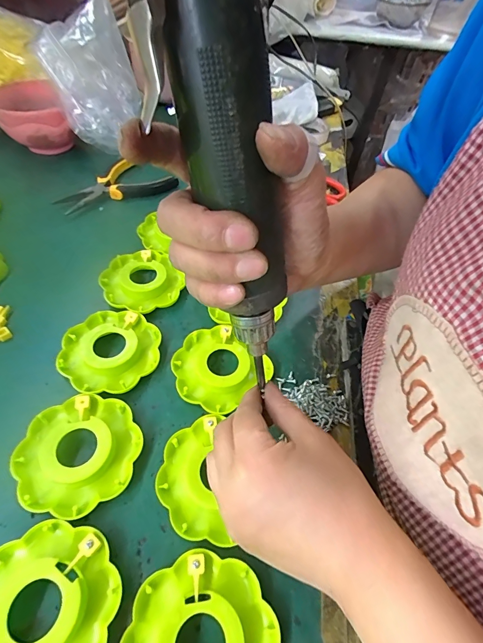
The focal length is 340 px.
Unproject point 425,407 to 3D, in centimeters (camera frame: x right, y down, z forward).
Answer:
(9.7, 4.6, 18.0)

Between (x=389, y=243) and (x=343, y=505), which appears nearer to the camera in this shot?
(x=343, y=505)

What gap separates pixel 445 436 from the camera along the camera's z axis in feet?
0.536

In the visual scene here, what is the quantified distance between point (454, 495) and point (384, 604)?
0.195 feet

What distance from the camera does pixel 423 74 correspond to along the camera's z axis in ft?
3.762

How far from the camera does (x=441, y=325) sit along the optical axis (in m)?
0.163

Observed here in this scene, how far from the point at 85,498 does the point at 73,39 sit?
53.8cm

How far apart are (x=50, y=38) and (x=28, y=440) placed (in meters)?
0.475

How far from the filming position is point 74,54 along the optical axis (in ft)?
1.438

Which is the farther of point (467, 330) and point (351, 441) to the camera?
point (351, 441)

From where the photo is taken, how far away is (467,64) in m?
0.218

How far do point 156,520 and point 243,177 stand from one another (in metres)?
0.226

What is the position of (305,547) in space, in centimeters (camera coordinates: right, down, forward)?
(3.1, 10.7, 16.1)

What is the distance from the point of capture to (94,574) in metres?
0.211

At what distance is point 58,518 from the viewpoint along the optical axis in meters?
0.220

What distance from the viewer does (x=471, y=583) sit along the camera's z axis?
0.180m

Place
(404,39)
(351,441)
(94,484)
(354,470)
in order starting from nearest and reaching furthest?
(354,470)
(94,484)
(351,441)
(404,39)

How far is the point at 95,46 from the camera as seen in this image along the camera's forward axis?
46.6cm

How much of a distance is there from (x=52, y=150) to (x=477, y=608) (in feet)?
2.075

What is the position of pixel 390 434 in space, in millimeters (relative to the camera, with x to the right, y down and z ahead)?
(90, 69, 205)

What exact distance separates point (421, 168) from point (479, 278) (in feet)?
0.562

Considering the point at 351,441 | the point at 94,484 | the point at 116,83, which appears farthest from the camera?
the point at 116,83

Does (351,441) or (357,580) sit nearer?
(357,580)
